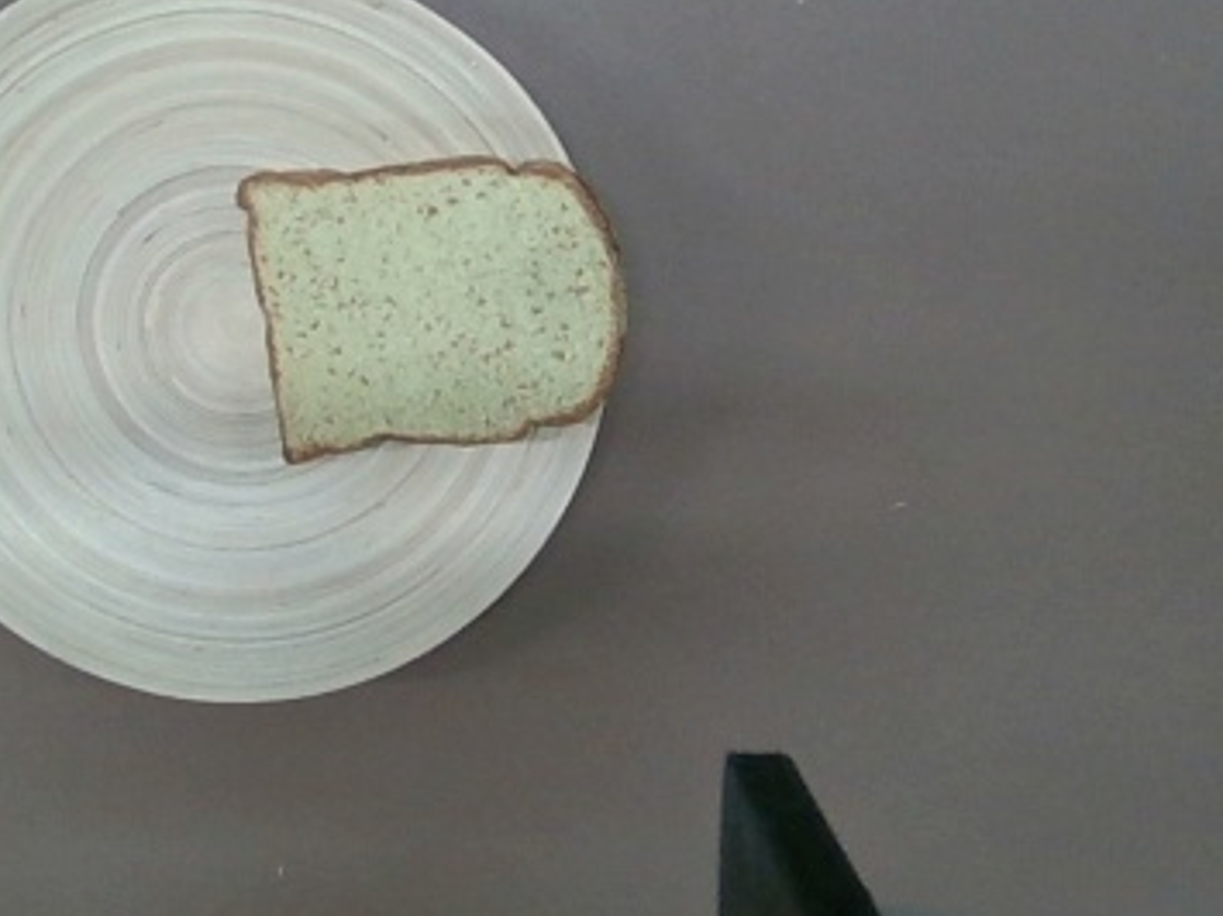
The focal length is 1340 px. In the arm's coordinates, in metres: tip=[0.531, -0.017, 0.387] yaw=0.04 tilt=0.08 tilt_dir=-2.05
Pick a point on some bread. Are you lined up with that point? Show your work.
Bread: at (442, 294)
Spot straight below the gripper: (427, 293)
Offset right in the picture ≈ 0.006 m
Offset up in the picture ≈ 0.000 m
Picture right, in the arm's axes = (cos(yaw), sin(yaw)) = (cos(0.04), sin(0.04)) = (0.999, 0.040)
Picture up, in the arm's axes = (-sin(yaw), cos(yaw)) = (-0.040, 0.999)
Move = offset right * picture right + offset up * picture up = 0.006 * (0.999, 0.040) + 0.000 * (-0.040, 0.999) = (0.006, 0.000) m
Target = tip + move = (0.531, -0.017) + (0.006, 0.000) = (0.537, -0.017) m
Distance to move = sqrt(0.006^2 + 0.000^2) = 0.006 m
Lined up (within 0.02 m)? 0.006 < 0.02, so yes
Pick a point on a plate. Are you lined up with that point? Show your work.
Plate: at (56, 359)
Spot straight below the gripper: (427, 293)
Offset right in the picture ≈ -0.153 m
Offset up in the picture ≈ -0.032 m
Picture right, in the arm's axes = (cos(yaw), sin(yaw)) = (cos(0.04), sin(0.04)) = (0.999, 0.040)
Picture up, in the arm's axes = (-sin(yaw), cos(yaw)) = (-0.040, 0.999)
Move = offset right * picture right + offset up * picture up = -0.153 * (0.999, 0.040) + (-0.032) * (-0.040, 0.999) = (-0.152, -0.038) m
Target = tip + move = (0.531, -0.017) + (-0.152, -0.038) = (0.379, -0.055) m
Distance to move = sqrt((-0.152)^2 + (-0.038)^2) = 0.157 m
Lined up (within 0.02 m)? 0.157 >= 0.02, so no
